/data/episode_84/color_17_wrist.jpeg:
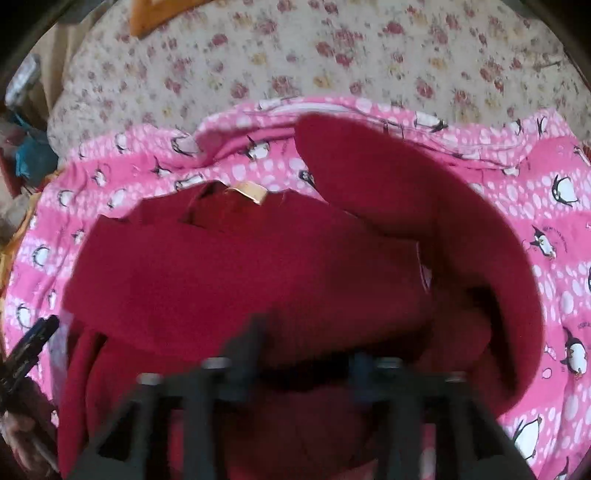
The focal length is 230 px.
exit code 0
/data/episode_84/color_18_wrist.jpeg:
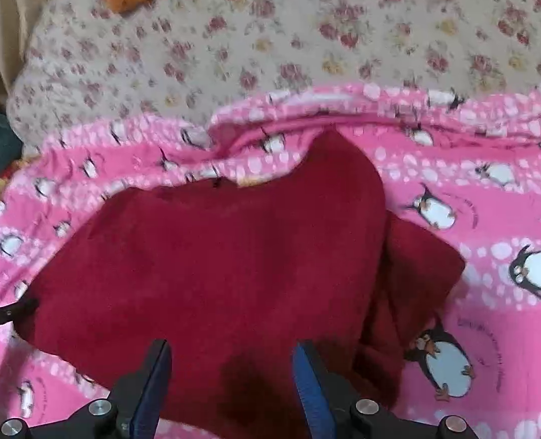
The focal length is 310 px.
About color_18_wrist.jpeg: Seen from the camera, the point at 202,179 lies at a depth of 38.3cm.
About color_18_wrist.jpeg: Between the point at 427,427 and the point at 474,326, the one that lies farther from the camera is the point at 474,326.
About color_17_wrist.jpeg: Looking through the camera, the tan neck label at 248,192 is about 22.2cm away.
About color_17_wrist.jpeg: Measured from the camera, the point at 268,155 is 26.6cm away.
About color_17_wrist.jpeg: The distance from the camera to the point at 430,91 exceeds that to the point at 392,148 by 7.7cm.
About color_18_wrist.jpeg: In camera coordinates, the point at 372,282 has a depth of 17.0cm.
